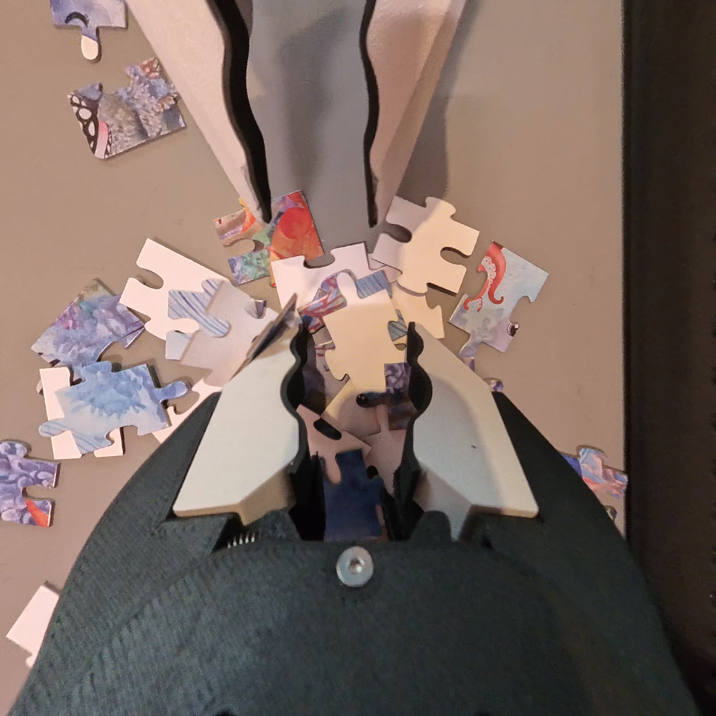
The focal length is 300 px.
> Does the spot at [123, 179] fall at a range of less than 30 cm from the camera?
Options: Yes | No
Yes
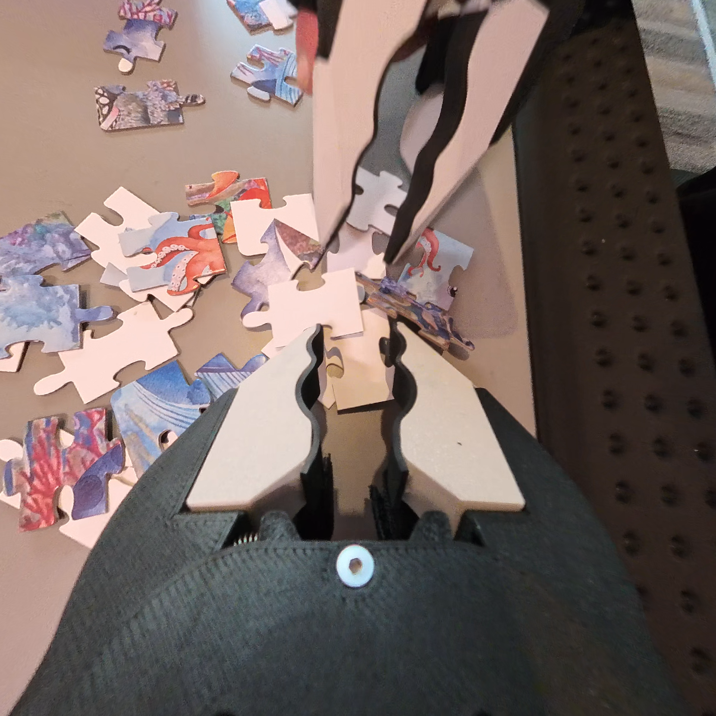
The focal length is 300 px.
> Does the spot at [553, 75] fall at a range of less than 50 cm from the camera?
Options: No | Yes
Yes
